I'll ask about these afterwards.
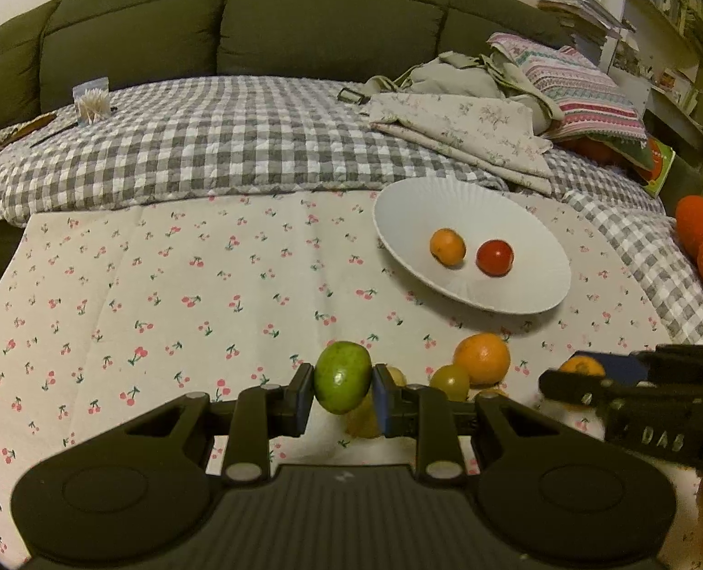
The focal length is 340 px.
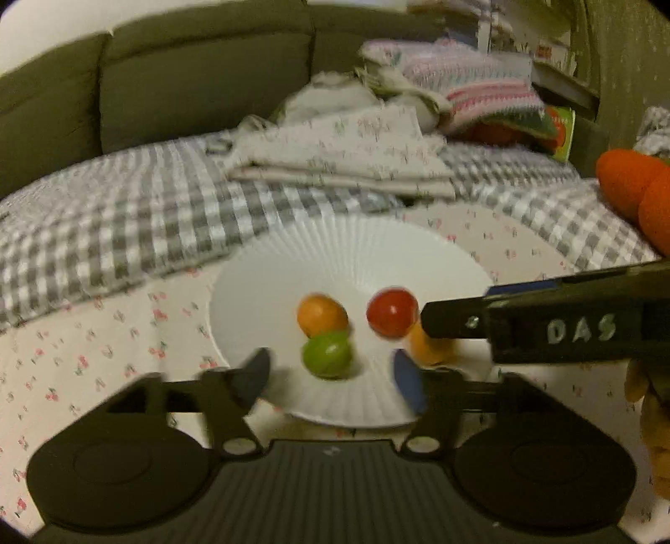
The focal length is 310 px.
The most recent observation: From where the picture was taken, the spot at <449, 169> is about 432 mm away.
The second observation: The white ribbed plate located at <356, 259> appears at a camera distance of 283 mm.
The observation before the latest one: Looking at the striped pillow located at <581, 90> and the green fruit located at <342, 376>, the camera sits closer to the green fruit.
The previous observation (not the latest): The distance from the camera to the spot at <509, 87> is 584 mm.
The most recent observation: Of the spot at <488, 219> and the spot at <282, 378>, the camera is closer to the spot at <282, 378>.
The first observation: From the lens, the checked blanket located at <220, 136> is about 379 mm away.
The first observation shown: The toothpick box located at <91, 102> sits 396 mm from the camera.
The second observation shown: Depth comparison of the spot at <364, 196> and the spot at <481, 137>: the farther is the spot at <481, 137>.
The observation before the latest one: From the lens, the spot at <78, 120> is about 400 mm away.
